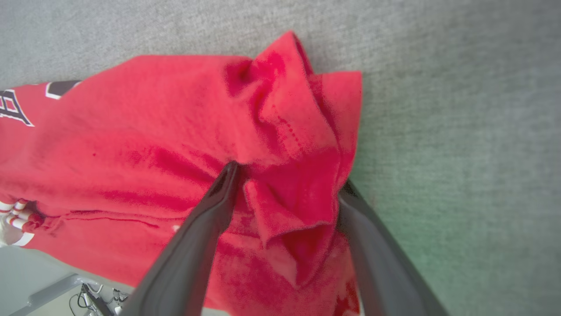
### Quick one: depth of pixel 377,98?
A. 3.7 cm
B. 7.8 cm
B. 7.8 cm

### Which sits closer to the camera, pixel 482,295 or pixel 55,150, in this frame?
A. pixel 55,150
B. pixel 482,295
B. pixel 482,295

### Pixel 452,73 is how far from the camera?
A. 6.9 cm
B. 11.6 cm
A. 6.9 cm

